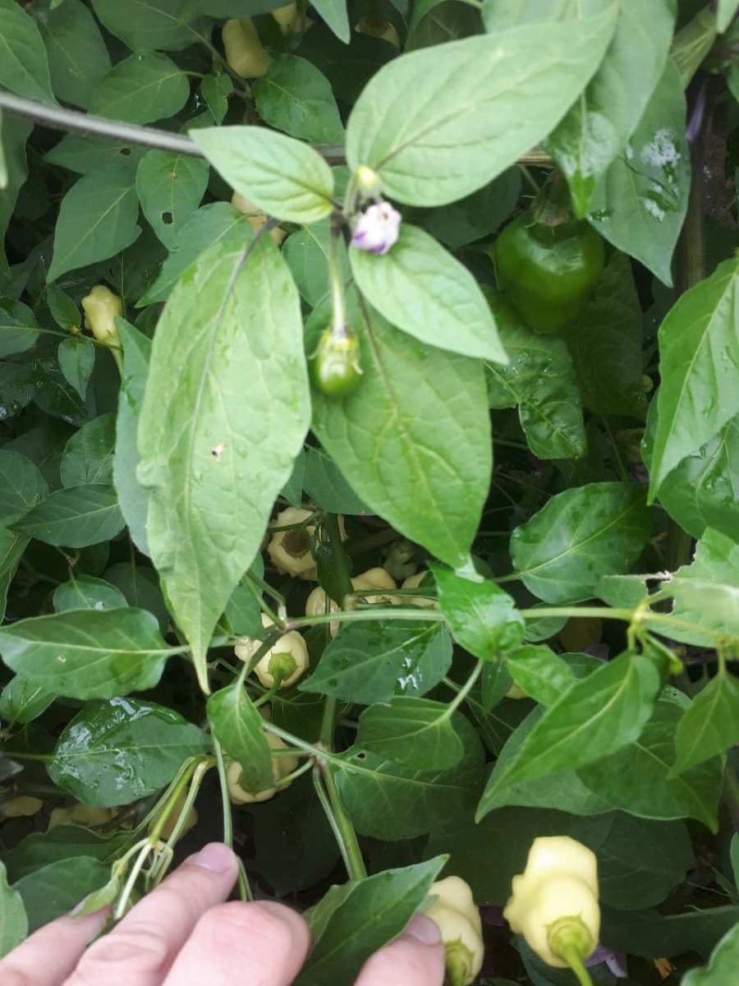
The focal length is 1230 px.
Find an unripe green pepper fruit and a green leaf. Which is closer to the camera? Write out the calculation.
Unripe green pepper fruit: at (548, 269), depth ≈ 34.0 cm
Green leaf: at (221, 426), depth ≈ 29.6 cm
Depths: 29.6 < 34.0
Answer: green leaf
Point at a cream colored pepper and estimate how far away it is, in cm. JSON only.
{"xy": [557, 900], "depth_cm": 32.8}
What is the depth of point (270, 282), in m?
0.295
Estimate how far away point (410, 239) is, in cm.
28.6
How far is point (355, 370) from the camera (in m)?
0.291
